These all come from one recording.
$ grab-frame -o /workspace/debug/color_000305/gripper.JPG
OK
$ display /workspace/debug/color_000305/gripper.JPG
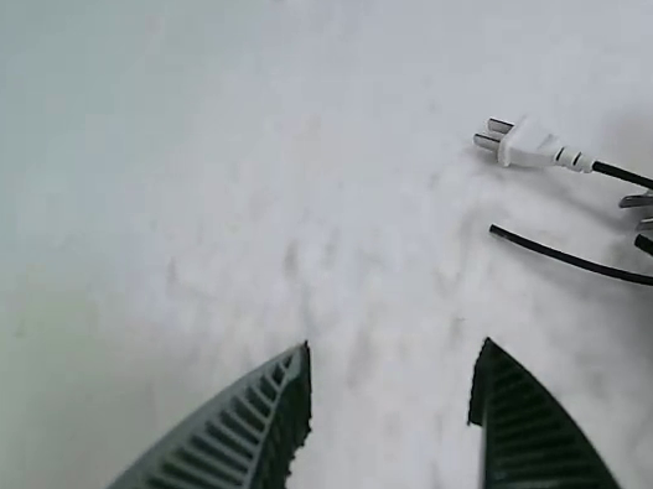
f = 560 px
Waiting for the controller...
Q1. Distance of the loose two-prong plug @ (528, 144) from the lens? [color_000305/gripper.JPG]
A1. It's roughly 0.237 metres from the lens.

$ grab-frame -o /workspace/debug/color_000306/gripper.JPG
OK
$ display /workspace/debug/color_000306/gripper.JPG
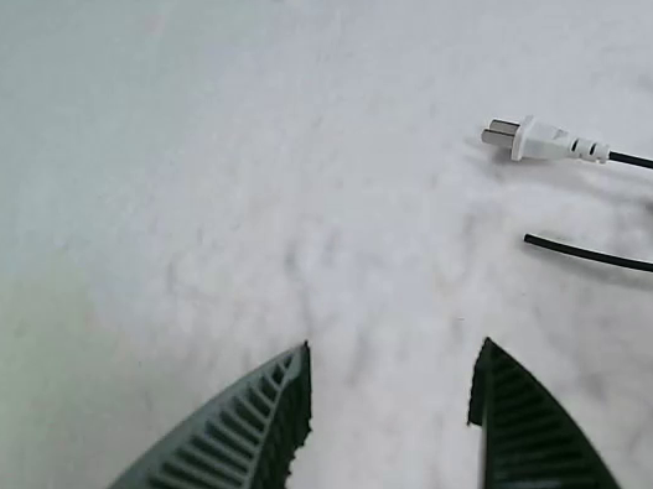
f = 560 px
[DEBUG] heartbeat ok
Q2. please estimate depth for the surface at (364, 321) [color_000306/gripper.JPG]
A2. Depth: 0.217 metres.

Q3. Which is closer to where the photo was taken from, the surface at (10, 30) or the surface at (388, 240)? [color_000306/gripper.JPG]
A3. The surface at (388, 240) is closest.

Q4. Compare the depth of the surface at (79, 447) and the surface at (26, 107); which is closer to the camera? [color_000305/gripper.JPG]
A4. It's the surface at (79, 447).

